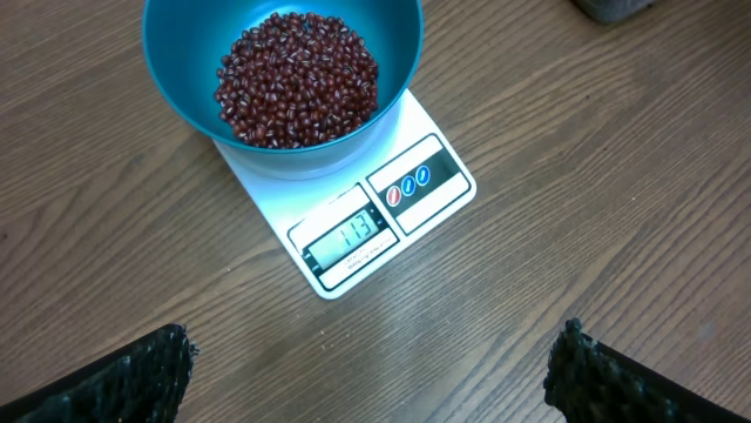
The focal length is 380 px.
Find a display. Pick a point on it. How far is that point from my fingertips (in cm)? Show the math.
Where the fingertips would meet: pixel (373, 347), depth ≈ 9.5 cm
Display: pixel (343, 240), depth ≈ 29.3 cm
Forward = object depth - fingertip depth = 29.3 - 9.5 = 19.8 cm
Right of the fingertips ≈ -2.5 cm
Down from the fingertips ≈ -1.2 cm
Distance = √(forward² + right² + down²) = √(19.8² + (-2.5)² + (-1.2)²) = 20.0 cm
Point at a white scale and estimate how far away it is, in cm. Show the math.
Position in the image: (347, 216)
Edge pixels: (270, 224), (428, 115)
Size in pixels = √((428 - 270)² + (224 - 115)²) = 192 px
Real size ≈ 15.2 cm
Distance = focal length · real size / size in pixels = 380 · 15.2 / 192 = 30.1 cm
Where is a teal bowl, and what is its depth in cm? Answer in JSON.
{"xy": [191, 27], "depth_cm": 26.0}
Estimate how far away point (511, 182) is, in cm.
32.7
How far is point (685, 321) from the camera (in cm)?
31.3
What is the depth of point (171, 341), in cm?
8.8
